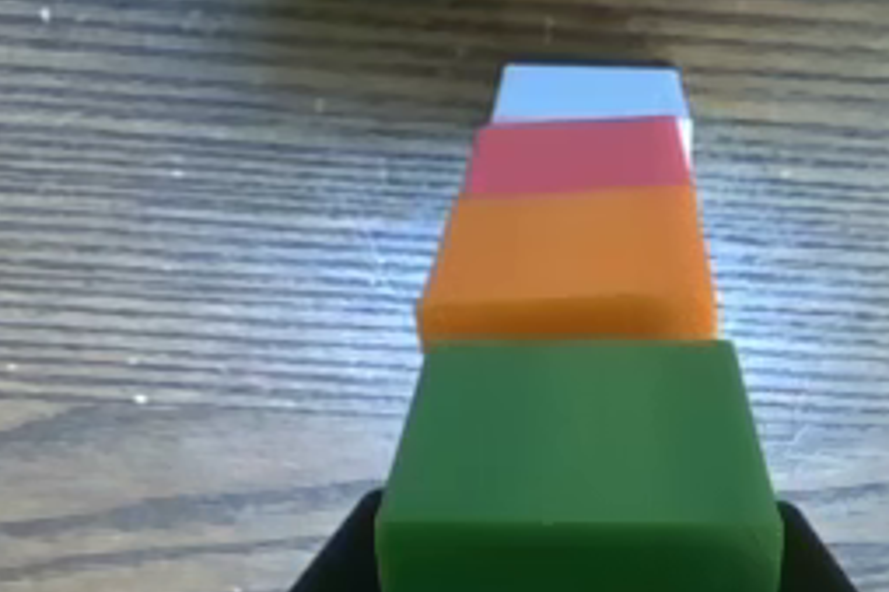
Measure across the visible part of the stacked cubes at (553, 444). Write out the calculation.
Actual size ≈ 2.5 cm
Edge pixels: (401, 443), (758, 447)
Apparent size = √((758 - 401)² + (447 - 443)²) = 357 px
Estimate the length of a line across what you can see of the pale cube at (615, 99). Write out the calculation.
Actual size ≈ 2.7 cm
Edge pixels: (499, 81), (686, 111)
Apparent size = √((686 - 499)² + (111 - 81)²) = 189 px
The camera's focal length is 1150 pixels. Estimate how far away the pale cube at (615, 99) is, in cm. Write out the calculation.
Distance from the camera = focal length × actual size / apparent size = 1150 × 2.7 / 189 = 16.4 cm
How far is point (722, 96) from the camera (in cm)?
17.2
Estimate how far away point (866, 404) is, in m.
0.191
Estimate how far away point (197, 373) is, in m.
0.190
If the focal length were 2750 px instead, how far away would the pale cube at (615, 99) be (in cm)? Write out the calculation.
Distance from the camera = focal length × actual size / apparent size = 2750 × 2.7 / 189 = 39.3 cm
